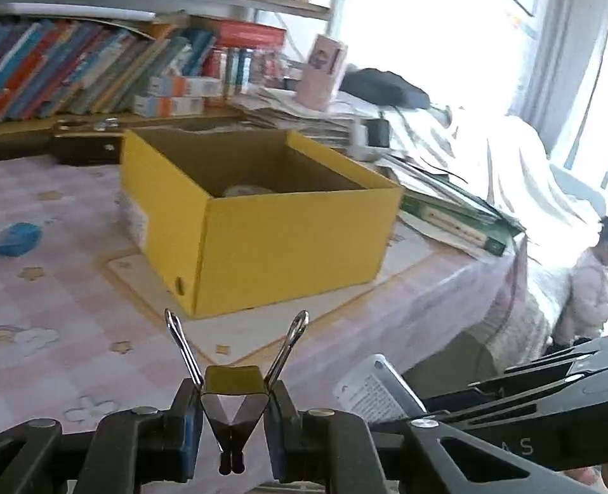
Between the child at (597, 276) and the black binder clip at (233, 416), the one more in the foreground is the black binder clip.
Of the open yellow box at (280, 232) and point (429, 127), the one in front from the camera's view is the open yellow box at (280, 232).
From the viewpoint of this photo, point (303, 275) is 469 mm away.
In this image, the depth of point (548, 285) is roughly 1632 mm.
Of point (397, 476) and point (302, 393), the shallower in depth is point (397, 476).
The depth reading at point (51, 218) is 520 mm.
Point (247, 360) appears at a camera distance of 385 mm.
